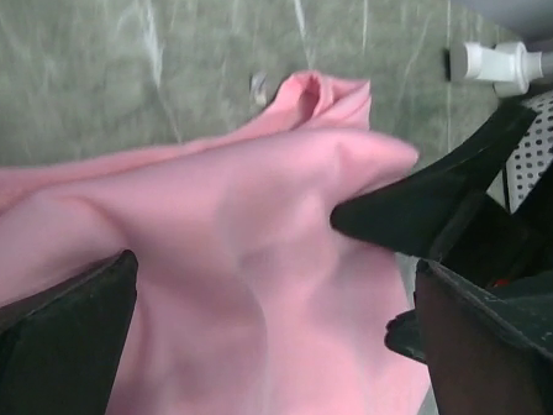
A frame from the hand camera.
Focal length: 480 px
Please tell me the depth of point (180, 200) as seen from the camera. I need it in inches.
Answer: ~6 inches
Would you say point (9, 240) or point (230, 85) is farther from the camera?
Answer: point (230, 85)
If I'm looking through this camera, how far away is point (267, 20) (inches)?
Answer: ~9 inches
